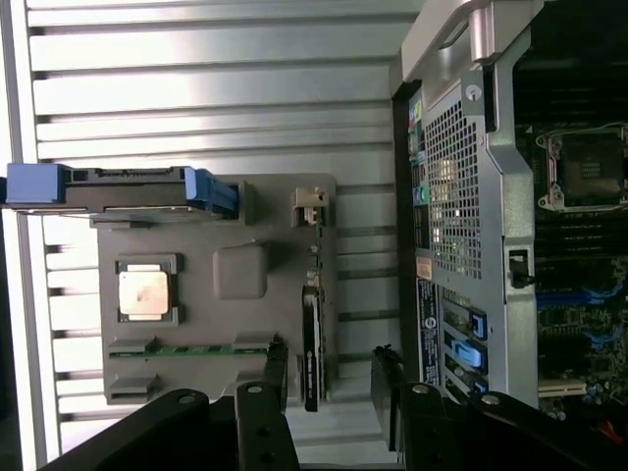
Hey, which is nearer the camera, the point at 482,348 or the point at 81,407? point at 482,348
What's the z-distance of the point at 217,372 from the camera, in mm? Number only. 355
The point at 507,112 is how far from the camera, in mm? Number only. 211
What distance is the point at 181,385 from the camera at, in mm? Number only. 355
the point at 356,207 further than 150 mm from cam yes
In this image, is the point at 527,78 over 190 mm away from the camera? yes
